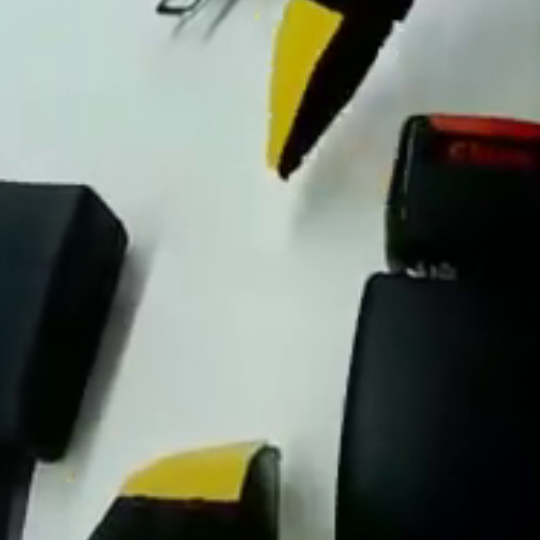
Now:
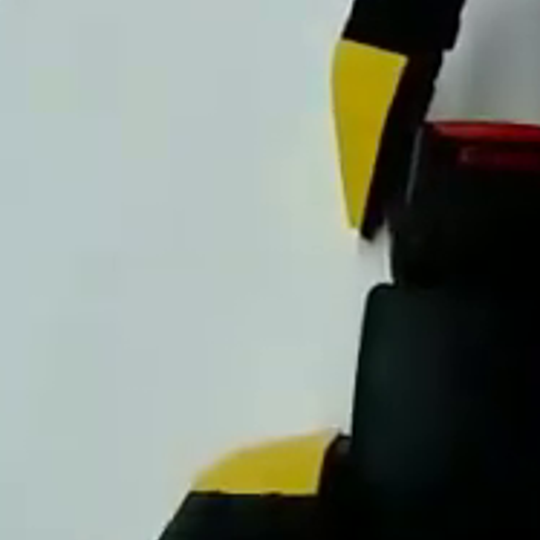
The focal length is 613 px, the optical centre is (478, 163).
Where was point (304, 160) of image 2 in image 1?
[44, 103]
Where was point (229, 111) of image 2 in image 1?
[17, 68]
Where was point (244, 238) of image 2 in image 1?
out of view
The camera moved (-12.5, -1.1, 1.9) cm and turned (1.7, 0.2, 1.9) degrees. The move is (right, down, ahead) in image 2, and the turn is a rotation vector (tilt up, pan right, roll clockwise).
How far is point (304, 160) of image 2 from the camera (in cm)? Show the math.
In image 1: (44, 103)
Lens distortion: too large to triangulate
Estimated depth ≈ 18.5 cm
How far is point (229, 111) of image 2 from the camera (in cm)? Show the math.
In image 1: (17, 68)
Lens distortion: too large to triangulate
Estimated depth ≈ 19.9 cm
